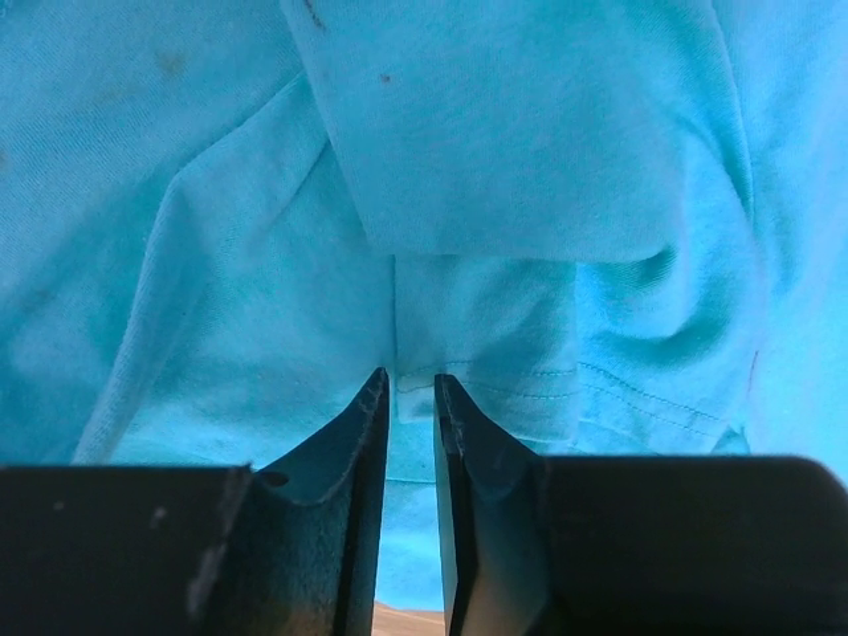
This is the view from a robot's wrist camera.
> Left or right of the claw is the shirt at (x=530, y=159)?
right
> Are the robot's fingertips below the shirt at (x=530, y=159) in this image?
yes
